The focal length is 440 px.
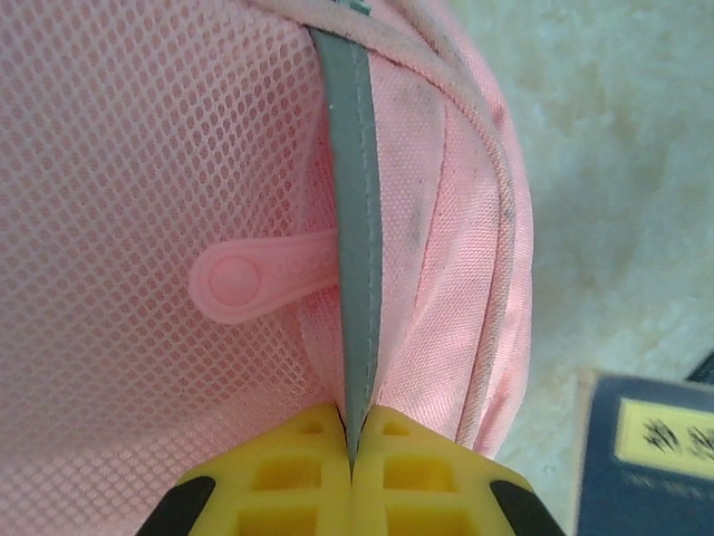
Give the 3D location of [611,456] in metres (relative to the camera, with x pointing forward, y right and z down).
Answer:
(0.209, 0.126, 0.089)

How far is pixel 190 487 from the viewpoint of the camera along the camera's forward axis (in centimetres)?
6.1

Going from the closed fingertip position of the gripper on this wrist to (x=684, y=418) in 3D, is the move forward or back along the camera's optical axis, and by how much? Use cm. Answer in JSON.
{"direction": "forward", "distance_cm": 11.4}

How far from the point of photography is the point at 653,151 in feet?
1.247

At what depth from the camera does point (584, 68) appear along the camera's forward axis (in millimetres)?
331

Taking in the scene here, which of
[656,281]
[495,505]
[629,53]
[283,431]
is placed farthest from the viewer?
[656,281]

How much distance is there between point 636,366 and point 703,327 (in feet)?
0.387

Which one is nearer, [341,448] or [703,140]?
[341,448]

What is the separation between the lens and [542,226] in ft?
1.056

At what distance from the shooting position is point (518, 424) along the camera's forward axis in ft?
1.066

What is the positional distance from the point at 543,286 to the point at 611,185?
0.111 metres

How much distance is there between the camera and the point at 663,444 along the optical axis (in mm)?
207

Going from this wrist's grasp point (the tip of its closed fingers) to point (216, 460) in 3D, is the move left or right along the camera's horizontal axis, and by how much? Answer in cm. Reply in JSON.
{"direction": "left", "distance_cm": 2.2}

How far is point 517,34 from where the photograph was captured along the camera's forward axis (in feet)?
0.974

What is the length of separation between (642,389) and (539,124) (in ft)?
0.628

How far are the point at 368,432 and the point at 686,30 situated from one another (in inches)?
19.52

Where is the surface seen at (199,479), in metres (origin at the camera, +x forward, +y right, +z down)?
(0.063, -0.022, 0.030)

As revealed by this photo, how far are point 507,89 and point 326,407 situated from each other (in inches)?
10.98

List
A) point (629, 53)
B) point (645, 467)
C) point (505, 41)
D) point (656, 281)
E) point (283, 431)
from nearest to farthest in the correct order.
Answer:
point (283, 431) → point (645, 467) → point (505, 41) → point (629, 53) → point (656, 281)

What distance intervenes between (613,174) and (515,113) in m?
0.119

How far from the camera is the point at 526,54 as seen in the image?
0.302 m

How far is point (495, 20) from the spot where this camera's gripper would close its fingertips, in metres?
0.295

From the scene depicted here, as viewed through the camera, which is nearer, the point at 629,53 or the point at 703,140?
the point at 629,53

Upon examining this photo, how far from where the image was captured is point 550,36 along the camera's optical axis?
1.023ft

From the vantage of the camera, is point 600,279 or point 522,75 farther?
point 600,279

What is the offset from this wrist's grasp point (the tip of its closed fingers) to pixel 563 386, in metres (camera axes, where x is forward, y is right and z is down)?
(0.253, 0.170, 0.057)

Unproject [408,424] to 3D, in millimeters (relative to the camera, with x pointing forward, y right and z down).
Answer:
(82, 11, 29)
